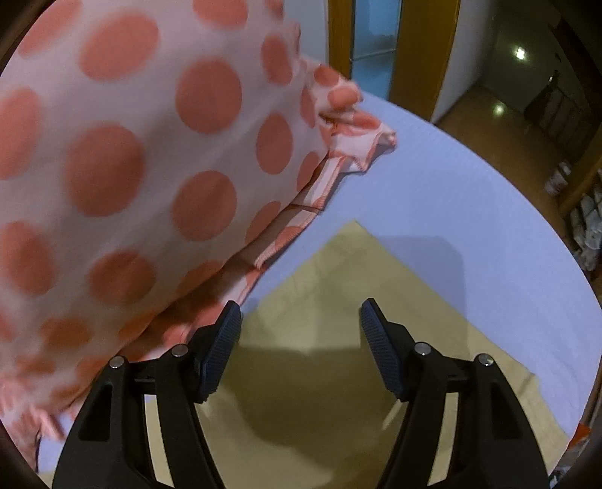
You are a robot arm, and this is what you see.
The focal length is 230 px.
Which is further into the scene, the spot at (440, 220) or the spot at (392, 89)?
the spot at (392, 89)
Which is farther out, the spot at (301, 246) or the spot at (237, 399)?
the spot at (301, 246)
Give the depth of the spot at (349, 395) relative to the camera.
approximately 11.4 centimetres
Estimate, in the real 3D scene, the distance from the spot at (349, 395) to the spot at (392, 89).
approximately 121.8 centimetres
